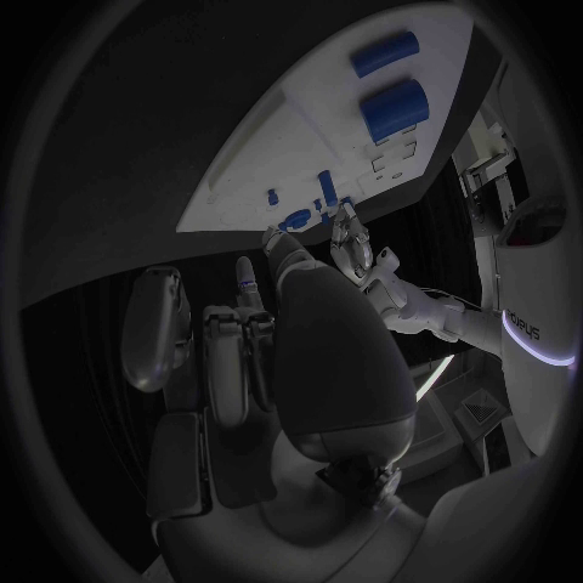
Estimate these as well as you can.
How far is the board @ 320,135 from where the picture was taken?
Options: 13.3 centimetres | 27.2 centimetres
13.3 centimetres
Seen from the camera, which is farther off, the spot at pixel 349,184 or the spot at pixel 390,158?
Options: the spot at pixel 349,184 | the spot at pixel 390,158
the spot at pixel 349,184
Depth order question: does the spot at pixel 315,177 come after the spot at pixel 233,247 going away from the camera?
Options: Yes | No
No
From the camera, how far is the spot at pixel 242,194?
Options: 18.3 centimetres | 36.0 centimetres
18.3 centimetres
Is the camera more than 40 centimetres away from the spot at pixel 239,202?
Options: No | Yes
No
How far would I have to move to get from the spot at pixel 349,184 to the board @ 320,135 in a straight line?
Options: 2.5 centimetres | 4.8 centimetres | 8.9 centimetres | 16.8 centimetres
16.8 centimetres
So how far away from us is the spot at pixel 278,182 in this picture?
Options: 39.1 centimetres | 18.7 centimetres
18.7 centimetres
